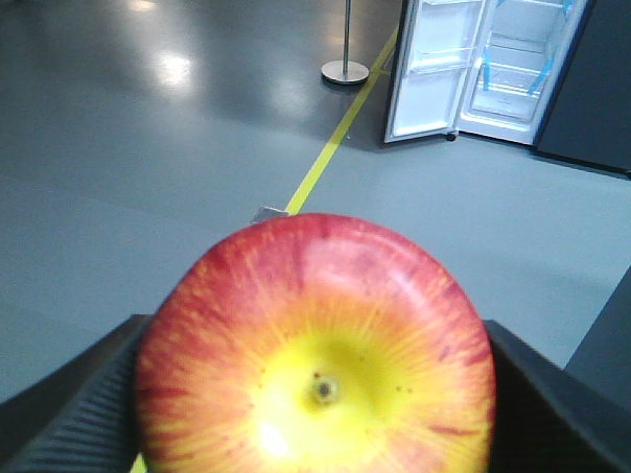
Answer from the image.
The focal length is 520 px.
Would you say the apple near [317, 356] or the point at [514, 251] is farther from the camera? point at [514, 251]
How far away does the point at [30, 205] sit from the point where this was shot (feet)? 6.5
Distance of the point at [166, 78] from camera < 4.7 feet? nope
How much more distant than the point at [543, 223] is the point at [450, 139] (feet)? 1.5
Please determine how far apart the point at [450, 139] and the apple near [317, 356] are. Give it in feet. 8.2
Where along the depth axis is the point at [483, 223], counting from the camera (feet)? 6.6
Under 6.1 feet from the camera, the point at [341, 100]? nope
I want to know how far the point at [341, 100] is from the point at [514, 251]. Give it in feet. 4.2
